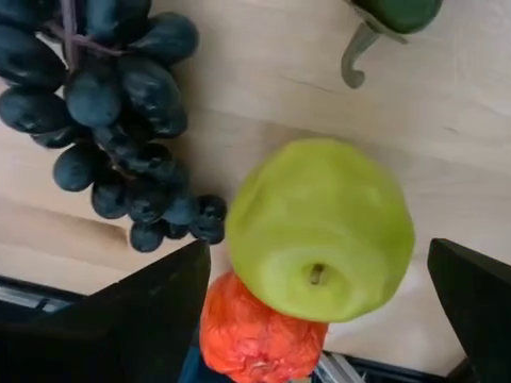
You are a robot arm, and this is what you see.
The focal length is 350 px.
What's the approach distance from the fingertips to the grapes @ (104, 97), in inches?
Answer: 0.8
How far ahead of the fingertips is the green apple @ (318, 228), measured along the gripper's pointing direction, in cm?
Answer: 0.7
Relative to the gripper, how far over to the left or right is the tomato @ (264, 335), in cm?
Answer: left 2.2
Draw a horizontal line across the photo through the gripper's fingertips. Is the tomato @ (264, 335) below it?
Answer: yes
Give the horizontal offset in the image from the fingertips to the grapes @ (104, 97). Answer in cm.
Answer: left 7.0
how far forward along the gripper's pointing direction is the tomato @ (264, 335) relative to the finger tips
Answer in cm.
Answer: 4.6
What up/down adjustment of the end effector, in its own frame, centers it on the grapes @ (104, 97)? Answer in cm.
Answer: up 4.6
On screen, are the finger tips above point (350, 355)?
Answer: yes
